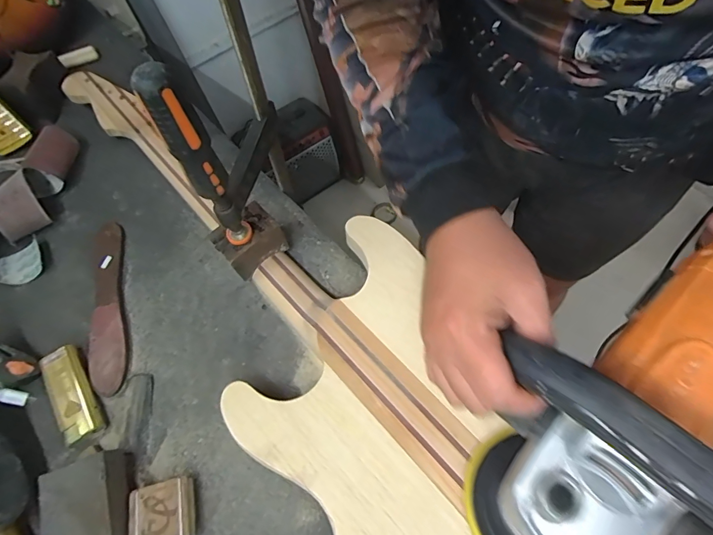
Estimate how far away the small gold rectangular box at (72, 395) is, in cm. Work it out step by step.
Opposite edges: (54, 350), (90, 438)
True span ≈ 10.1 cm
Span in the image = √((90 − 54)² + (438 − 350)²) = 95 px
Focal length ≈ 400 px
Depth = focal length × true span / span in the image = 400 × 10.1 / 95 = 42.5 cm
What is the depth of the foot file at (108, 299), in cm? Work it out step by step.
Opposite edges: (109, 222), (108, 397)
True span ≈ 21.2 cm
Span in the image = √((109 − 108)² + (397 − 222)²) = 175 px
Depth = focal length × true span / span in the image = 400 × 21.2 / 175 = 48.5 cm
